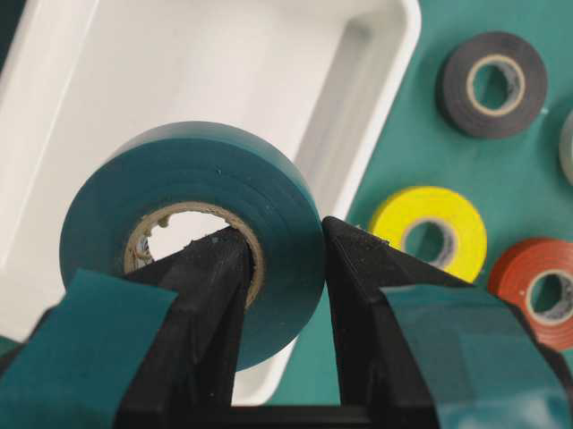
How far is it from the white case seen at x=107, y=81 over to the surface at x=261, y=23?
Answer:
Straight line: 10.8 cm.
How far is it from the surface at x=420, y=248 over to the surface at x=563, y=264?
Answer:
Straight line: 9.4 cm.
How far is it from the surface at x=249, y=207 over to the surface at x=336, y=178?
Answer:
Straight line: 22.8 cm.
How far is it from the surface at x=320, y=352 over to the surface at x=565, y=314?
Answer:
Straight line: 16.8 cm.
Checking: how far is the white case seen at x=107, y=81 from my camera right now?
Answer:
37.3 cm from the camera.
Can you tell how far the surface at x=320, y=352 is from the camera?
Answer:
It's roughly 39.6 cm from the lens.
